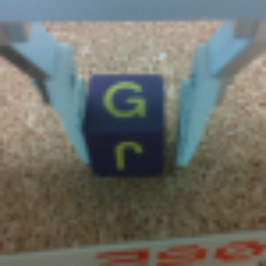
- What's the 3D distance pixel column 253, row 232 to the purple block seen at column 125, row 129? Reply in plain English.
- Taking depth into account, pixel column 253, row 232 and the purple block seen at column 125, row 129 are 3 inches apart.
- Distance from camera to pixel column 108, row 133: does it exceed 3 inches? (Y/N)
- Y
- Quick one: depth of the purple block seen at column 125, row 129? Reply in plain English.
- The camera sees the purple block seen at column 125, row 129 at a depth of 7 inches.
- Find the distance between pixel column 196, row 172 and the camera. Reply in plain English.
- Pixel column 196, row 172 has a depth from the camera of 7 inches.
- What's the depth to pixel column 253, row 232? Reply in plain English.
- The picture puts pixel column 253, row 232 at a depth of 7 inches.
